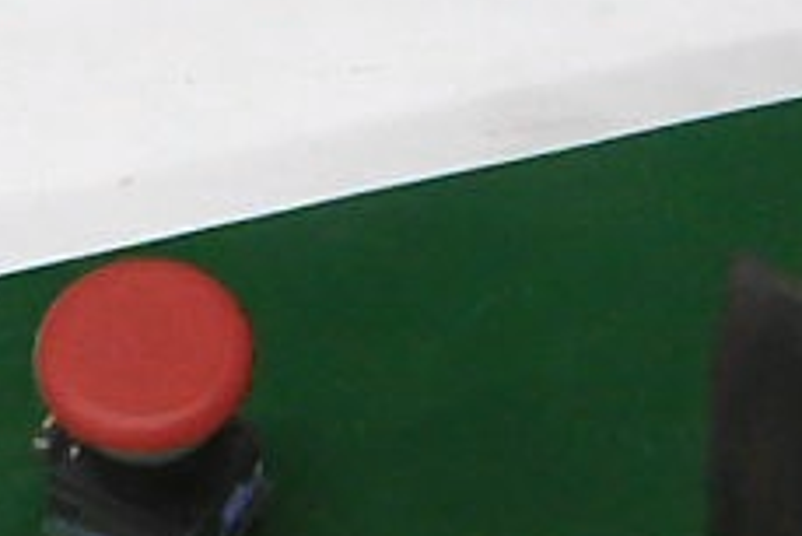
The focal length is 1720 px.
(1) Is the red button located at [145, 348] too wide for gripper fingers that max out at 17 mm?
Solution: Yep
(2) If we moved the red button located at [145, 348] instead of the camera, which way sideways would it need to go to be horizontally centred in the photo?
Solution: Right
